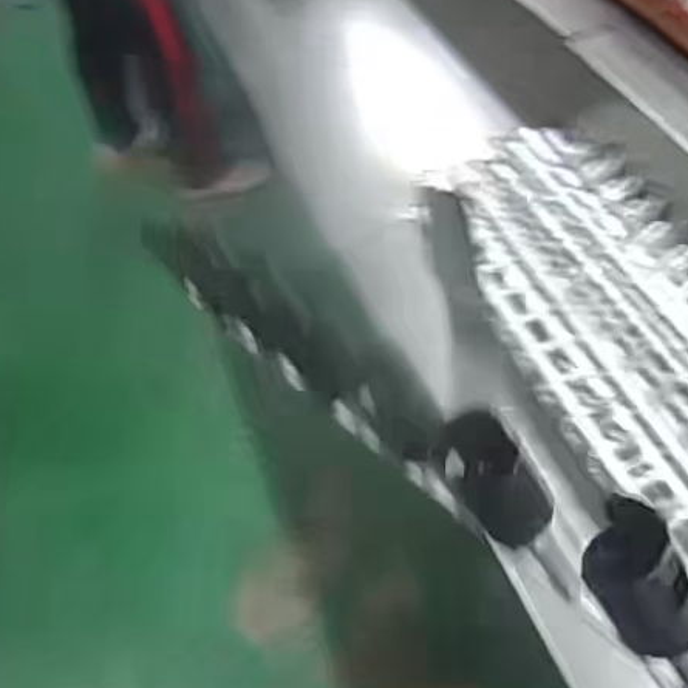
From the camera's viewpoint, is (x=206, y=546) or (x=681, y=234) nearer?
(x=681, y=234)

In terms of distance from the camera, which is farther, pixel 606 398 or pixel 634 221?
pixel 634 221

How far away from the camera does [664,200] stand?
40.79 inches

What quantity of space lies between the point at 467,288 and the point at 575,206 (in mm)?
206

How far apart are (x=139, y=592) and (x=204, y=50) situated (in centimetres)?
110.5

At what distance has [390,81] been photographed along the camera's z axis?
5.799ft

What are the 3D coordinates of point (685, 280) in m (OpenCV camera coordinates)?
(0.368, -0.068, 0.965)

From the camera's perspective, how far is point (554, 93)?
163.0 cm

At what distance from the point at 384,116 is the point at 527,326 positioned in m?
0.928

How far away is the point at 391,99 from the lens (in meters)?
1.781

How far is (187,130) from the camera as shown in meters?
2.181

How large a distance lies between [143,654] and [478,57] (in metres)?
1.229

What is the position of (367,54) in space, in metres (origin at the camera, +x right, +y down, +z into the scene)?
(0.044, -0.563, 1.755)

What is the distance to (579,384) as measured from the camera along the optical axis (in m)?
0.928

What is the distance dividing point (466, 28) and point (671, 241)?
81.3 cm

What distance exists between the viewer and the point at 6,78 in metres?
2.217

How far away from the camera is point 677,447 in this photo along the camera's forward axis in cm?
87.8

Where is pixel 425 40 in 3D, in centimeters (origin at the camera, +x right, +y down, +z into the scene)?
(15.5, -57.8, 170.8)

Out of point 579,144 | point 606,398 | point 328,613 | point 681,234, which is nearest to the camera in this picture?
point 606,398

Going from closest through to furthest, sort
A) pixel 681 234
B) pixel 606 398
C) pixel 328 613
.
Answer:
pixel 606 398
pixel 681 234
pixel 328 613

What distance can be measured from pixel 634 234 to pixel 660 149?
0.362ft

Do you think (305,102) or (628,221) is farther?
(305,102)

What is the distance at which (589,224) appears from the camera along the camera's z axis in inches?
41.87
